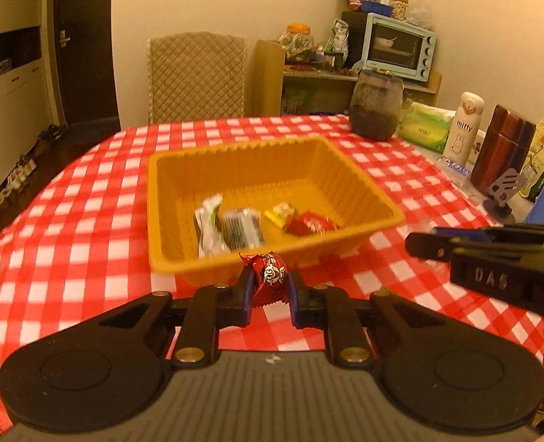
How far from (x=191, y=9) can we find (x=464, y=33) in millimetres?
1337

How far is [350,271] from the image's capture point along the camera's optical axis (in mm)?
318

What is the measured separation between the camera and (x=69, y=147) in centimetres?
211.6

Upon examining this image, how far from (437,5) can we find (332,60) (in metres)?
0.753

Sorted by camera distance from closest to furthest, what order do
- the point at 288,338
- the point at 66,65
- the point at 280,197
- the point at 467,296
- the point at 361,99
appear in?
the point at 288,338, the point at 467,296, the point at 280,197, the point at 361,99, the point at 66,65

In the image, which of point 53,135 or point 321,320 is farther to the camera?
point 53,135

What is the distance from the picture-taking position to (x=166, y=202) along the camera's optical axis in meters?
0.333

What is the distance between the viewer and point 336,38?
1166 mm

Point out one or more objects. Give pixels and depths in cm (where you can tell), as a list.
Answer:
- orange tray (167,208)
- little red candy (269,273): 14.5 cm

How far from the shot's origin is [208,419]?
0.138 ft

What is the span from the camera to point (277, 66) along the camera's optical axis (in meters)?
1.019

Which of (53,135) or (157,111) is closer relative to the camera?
(157,111)

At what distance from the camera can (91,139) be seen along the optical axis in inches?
88.05

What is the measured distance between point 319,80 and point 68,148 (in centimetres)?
230.4

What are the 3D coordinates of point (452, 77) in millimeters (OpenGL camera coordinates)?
(929, 722, -1084)

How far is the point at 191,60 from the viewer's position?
1.008 m

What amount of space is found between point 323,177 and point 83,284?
0.365 metres

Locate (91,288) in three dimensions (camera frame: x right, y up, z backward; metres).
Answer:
(-0.201, -0.078, -0.262)
